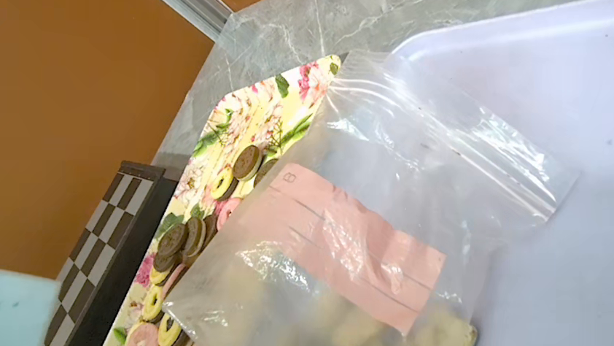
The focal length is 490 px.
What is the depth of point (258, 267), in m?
0.205
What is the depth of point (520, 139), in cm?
24.6
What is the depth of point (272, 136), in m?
0.439
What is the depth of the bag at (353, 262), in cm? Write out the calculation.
True size ~ 11.3 cm
Edges: (250, 192), (467, 339)
Size in the image = sqrt((467 - 250)**2 + (339 - 192)**2) = 262 px
Distance from the camera = focal length * true size / size in the image = 490 * 11.3 / 262 = 21.1 cm
